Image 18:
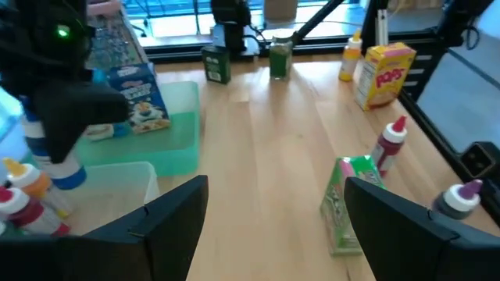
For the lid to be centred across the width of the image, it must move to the right.
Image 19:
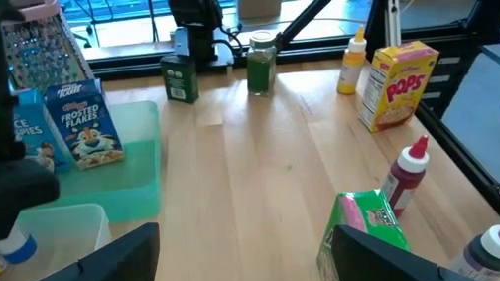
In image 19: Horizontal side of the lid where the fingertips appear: left
